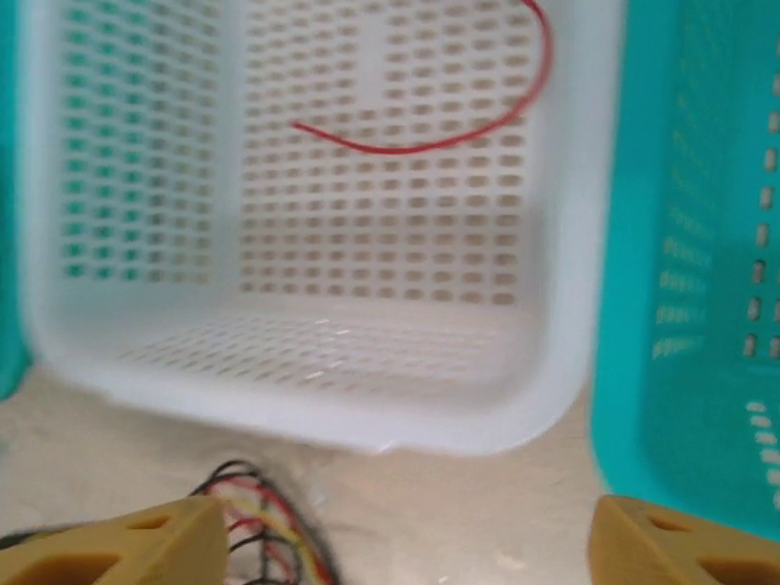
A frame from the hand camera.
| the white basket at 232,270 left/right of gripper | Left |
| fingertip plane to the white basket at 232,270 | 24.6 centimetres |
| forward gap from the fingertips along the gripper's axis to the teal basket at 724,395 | 10.8 centimetres |
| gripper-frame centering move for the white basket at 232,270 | Left by 10.9 centimetres / down by 5.0 centimetres |
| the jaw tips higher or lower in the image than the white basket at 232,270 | Lower |
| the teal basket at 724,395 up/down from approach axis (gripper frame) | Down by 4.7 centimetres |
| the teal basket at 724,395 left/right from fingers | Right by 12.1 centimetres |
